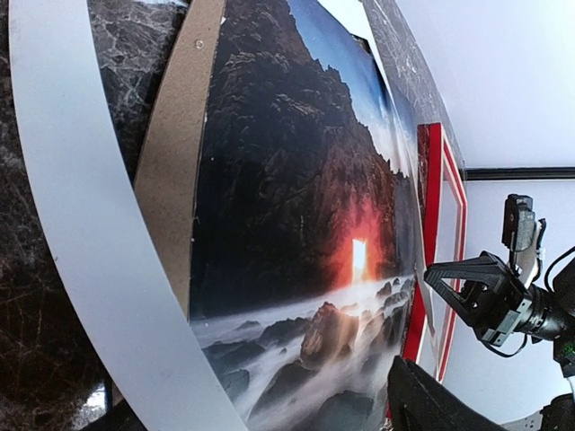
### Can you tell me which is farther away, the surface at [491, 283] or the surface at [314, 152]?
surface at [491, 283]

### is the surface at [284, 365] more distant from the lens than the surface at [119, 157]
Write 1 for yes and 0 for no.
1

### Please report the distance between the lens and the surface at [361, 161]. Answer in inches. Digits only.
9.0

